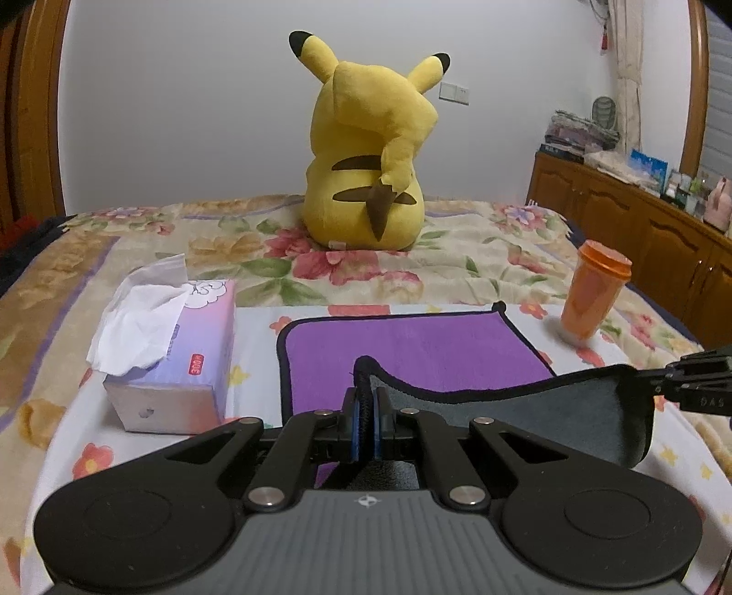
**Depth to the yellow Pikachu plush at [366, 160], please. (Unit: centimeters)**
54.7

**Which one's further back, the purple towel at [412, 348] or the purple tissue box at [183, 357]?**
purple towel

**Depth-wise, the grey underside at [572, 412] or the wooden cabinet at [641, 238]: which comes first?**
grey underside

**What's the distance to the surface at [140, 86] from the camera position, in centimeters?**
97.7

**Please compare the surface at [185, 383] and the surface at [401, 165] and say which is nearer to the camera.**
surface at [185, 383]

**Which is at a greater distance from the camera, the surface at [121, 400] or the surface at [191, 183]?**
surface at [191, 183]

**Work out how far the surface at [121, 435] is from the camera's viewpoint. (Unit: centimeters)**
20.8

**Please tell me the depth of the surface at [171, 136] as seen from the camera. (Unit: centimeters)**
117.2

